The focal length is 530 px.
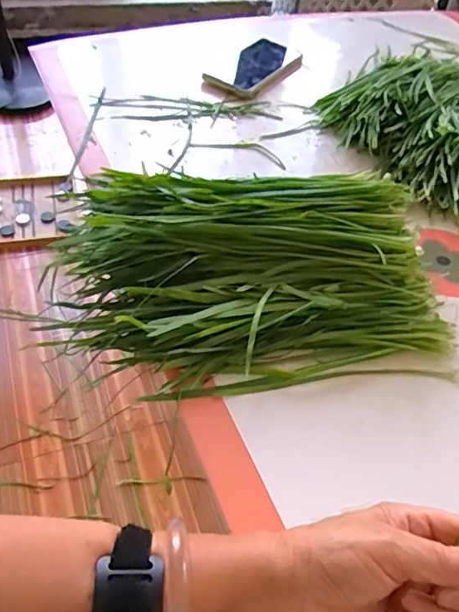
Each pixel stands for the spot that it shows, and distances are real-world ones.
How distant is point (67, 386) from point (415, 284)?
35.39 inches

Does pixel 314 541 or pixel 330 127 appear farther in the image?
pixel 330 127

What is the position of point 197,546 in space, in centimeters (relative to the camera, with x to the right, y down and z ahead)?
(-1.8, 13.5, 29.7)

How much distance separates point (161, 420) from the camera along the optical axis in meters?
1.168

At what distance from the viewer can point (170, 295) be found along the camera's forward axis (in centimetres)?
43.2

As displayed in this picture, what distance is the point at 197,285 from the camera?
0.441 meters

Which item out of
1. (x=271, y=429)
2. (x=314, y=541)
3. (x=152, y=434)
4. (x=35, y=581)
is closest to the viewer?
(x=35, y=581)

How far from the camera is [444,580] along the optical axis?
0.287 metres

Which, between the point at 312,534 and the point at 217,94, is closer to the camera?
the point at 312,534

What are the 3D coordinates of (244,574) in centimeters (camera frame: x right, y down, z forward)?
(0.8, 14.4, 28.7)

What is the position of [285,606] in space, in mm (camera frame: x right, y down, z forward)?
(30, 161, 288)

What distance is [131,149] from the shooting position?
610mm

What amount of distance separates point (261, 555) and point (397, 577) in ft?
0.239

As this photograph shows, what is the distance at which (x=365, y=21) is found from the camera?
979mm

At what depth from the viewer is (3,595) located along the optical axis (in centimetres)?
25.4

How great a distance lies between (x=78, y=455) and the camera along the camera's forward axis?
3.626 ft

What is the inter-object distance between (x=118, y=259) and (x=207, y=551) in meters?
0.259

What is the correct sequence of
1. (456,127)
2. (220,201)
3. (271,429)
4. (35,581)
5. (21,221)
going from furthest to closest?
1. (21,221)
2. (456,127)
3. (220,201)
4. (271,429)
5. (35,581)

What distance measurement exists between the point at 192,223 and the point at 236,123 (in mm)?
285

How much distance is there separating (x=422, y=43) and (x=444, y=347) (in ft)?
2.323

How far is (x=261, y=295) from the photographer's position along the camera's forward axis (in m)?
0.440

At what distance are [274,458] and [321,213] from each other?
0.211 meters

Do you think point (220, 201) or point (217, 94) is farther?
point (217, 94)
